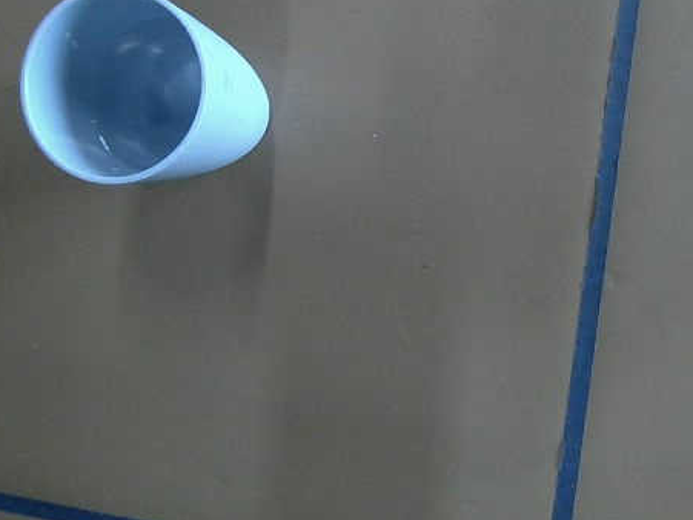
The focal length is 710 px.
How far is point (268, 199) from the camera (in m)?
0.381
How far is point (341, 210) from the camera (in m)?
0.378
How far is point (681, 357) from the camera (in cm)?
35.9
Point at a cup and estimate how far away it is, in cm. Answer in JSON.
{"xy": [134, 94], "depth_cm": 35.0}
